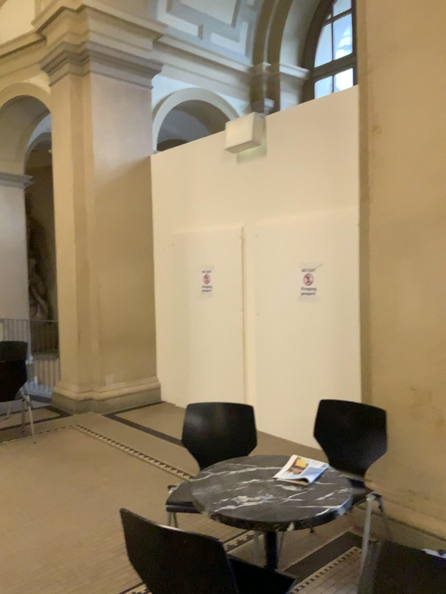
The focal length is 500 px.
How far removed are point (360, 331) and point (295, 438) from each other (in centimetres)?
192

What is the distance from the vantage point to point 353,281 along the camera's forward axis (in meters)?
4.18

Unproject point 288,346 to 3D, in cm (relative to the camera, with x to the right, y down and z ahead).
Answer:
(60, 48, 469)

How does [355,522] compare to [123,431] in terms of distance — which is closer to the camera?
[355,522]

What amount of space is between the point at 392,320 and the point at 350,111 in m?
2.09

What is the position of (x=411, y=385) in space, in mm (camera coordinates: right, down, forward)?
(1055, 507, 2801)

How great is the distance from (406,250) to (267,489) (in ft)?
5.17

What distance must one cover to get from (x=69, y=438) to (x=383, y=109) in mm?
3909

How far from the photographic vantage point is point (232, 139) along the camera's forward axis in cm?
498

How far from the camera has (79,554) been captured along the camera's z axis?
2.80m

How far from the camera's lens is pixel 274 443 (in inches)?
180

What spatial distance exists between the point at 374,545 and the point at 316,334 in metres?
2.06

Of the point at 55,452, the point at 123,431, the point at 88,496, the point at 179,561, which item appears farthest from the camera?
the point at 123,431

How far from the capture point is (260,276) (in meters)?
4.92

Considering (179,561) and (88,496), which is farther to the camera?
(88,496)

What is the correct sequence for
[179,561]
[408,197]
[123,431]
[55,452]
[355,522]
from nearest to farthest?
[179,561]
[408,197]
[355,522]
[55,452]
[123,431]

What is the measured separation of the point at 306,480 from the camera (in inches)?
79.7

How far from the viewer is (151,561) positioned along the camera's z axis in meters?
1.60

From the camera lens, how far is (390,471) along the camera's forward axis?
292 centimetres

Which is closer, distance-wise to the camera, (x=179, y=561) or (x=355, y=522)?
(x=179, y=561)

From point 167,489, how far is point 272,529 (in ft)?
6.08

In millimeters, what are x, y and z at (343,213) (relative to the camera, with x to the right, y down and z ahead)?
(1013, -692, 4203)

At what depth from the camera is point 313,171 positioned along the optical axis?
4434mm
